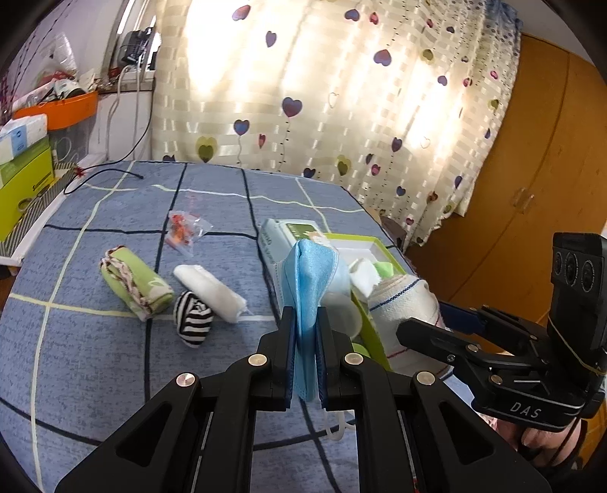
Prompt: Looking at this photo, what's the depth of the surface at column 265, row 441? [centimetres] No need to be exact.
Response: About 17cm

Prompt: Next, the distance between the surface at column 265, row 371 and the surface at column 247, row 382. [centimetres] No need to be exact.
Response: About 1cm

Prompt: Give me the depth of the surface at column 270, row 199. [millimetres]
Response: About 528mm

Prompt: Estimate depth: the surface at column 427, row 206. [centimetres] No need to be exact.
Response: About 97cm

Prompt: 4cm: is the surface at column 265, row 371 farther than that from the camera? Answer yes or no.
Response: Yes

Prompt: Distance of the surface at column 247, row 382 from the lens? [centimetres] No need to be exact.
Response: About 7cm

